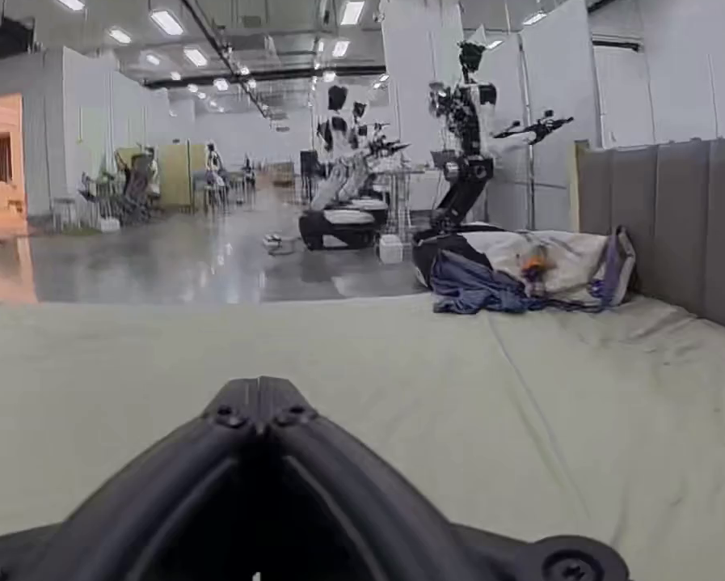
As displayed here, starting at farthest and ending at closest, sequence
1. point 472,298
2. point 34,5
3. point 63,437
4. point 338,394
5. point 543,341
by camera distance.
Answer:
point 34,5 > point 472,298 > point 543,341 > point 338,394 > point 63,437

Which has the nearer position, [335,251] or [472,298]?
[472,298]

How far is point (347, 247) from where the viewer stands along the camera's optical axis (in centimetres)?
437.9

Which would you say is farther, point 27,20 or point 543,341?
point 27,20

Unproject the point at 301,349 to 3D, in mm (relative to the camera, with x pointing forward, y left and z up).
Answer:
(859, 110, -111)

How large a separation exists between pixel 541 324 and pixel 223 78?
753.7 cm

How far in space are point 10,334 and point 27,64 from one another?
7230 mm

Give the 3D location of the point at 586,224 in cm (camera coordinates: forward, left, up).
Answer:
(120.9, -63.4, 15.2)

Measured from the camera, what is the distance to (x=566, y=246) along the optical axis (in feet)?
3.609

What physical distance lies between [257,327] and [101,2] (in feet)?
26.582

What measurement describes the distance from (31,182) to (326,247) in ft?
16.755

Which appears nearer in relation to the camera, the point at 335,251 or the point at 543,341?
the point at 543,341

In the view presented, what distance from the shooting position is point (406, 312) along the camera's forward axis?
3.552ft

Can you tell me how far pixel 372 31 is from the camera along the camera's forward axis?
7083 millimetres

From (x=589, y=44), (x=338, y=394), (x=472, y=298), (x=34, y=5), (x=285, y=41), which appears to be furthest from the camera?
(x=285, y=41)

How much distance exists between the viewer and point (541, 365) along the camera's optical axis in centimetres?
74.8

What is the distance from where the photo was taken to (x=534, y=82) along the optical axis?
3.168 meters

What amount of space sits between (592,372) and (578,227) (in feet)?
2.240

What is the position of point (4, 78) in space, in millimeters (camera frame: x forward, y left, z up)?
(5195, 5688, 3219)

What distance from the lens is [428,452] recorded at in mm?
538

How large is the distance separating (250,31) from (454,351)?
823.8 cm

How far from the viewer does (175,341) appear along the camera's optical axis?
0.870 meters

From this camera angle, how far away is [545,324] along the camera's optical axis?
930 mm
